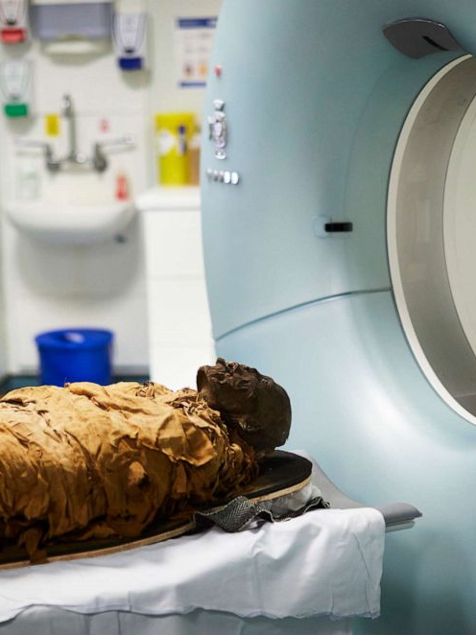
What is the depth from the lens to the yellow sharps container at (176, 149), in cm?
453.9
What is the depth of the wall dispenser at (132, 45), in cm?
448.0
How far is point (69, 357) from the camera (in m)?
4.531
